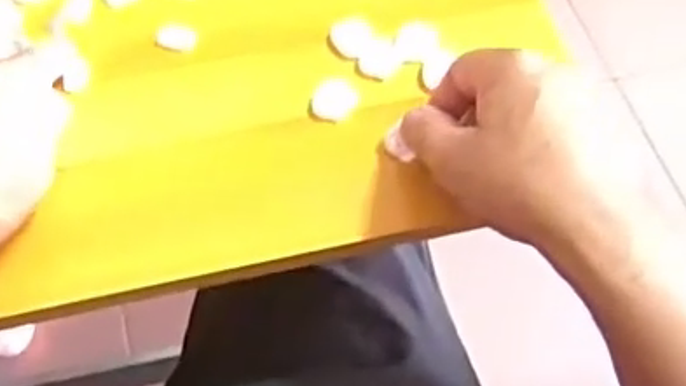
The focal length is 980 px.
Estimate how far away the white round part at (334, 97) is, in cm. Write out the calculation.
Edge pixels: (309, 101), (359, 101)
Real size ≈ 2.6 cm
Size in the image = 359 - 309 = 50 px
Depth = focal length * real size / size in the image = 980 * 2.6 / 50 = 51.0 cm
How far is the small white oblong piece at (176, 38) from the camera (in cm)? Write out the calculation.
Edge pixels: (154, 38), (197, 38)
Real size ≈ 2.3 cm
Size in the image = 197 - 154 = 43 px
Depth = focal length * real size / size in the image = 980 * 2.3 / 43 = 52.4 cm
